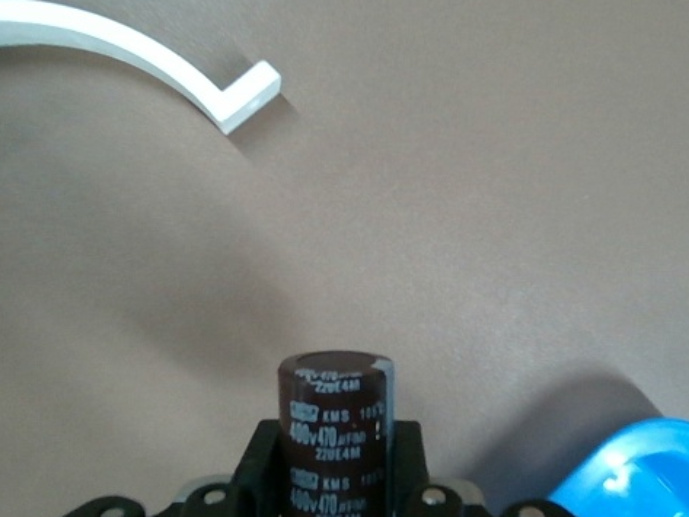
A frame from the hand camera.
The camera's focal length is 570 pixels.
dist the electrolytic capacitor at 335,450 to the surface at 0,395 (centimetres)? Round it. Spell it out.
Answer: fifteen centimetres
whether the surface at 0,395 is farther from the viewer than the electrolytic capacitor at 335,450
Answer: yep
In three-dimensional space, how far apart are the surface at 421,325 and the surface at 79,176 (centimetres)? Round it. Spell it out.
Answer: fourteen centimetres
Tell me how far into the scene the surface at 79,176 sits, measured from the camera. (in centimetres) Round it. Spell it out.
Answer: twenty centimetres
At what distance from the camera does the surface at 124,405 appear (centimetres)? Round it. Spell it out.
Answer: twenty-one centimetres
